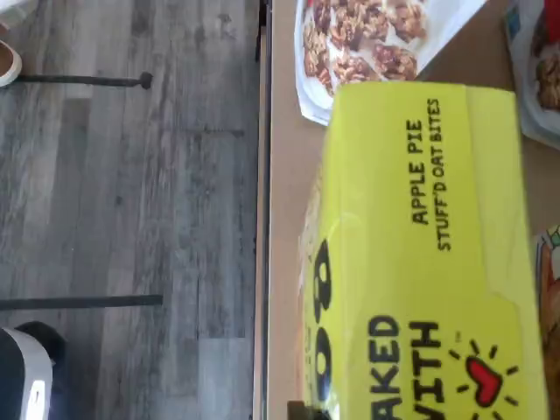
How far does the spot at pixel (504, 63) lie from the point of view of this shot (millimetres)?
327
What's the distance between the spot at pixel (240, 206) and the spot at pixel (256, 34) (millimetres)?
408
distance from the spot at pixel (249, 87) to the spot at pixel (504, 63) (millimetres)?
858
